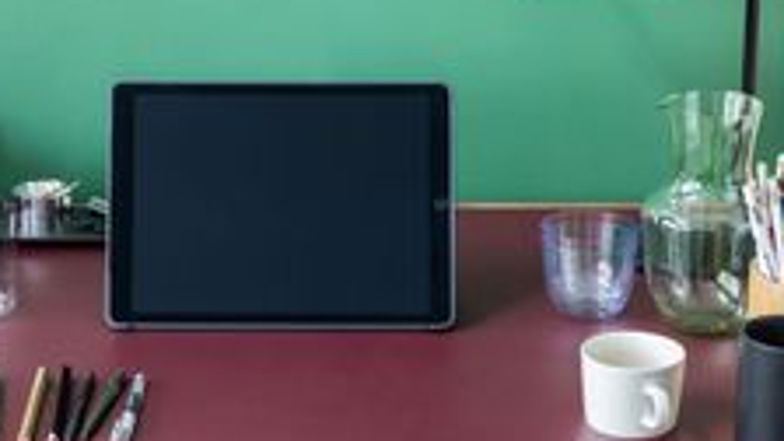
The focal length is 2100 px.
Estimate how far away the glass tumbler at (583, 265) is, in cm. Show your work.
Endpoints: (589, 210), (589, 320)
Real size ≈ 10.3 cm
Apparent size = 320 - 210 = 110 px
Distance = focal length · real size / apparent size = 2100 · 10.3 / 110 = 196.6 cm
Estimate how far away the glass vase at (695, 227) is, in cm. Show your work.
Endpoints: (708, 90), (687, 332)
Real size ≈ 22.6 cm
Apparent size = √((708 - 687)² + (332 - 90)²) = 243 px
Distance = focal length · real size / apparent size = 2100 · 22.6 / 243 = 195.3 cm
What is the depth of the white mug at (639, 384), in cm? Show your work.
Endpoints: (632, 329), (632, 439)
Real size ≈ 8.8 cm
Apparent size = 439 - 329 = 110 px
Distance = focal length · real size / apparent size = 2100 · 8.8 / 110 = 168.0 cm
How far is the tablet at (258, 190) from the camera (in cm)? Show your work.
Endpoints: (108, 214), (454, 214)
Real size ≈ 32.3 cm
Apparent size = 454 - 108 = 346 px
Distance = focal length · real size / apparent size = 2100 · 32.3 / 346 = 196.0 cm
